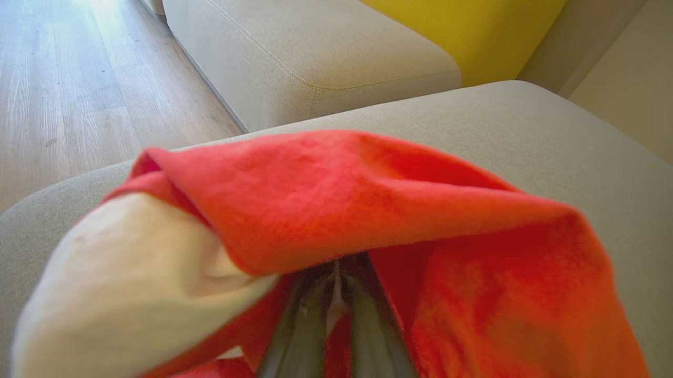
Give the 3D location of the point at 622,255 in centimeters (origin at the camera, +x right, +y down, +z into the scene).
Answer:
(34.5, 8.0, 29.7)

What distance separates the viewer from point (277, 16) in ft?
2.260

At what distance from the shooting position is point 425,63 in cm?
65.2

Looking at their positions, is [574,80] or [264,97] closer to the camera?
[264,97]

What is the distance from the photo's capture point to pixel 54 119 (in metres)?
0.798

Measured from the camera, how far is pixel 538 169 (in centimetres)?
39.8

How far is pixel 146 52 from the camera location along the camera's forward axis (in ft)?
3.829

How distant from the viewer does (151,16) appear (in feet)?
4.708

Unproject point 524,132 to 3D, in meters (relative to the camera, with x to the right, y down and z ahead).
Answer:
(0.352, -0.106, 0.479)

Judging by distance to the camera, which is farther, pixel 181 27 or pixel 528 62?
pixel 181 27

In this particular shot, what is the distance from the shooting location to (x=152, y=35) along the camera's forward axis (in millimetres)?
1279

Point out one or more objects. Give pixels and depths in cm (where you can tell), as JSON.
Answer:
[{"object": "clothing", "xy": [368, 193]}, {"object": "seat", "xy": [526, 125], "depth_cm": 50.3}]

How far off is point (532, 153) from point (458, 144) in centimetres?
13.7

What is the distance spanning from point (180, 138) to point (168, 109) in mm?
174

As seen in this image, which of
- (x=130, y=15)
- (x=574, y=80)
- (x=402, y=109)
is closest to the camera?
(x=402, y=109)

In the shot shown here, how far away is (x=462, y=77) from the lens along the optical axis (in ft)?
2.377

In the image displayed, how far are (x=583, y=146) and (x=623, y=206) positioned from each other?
0.164 m

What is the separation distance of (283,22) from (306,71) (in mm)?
247
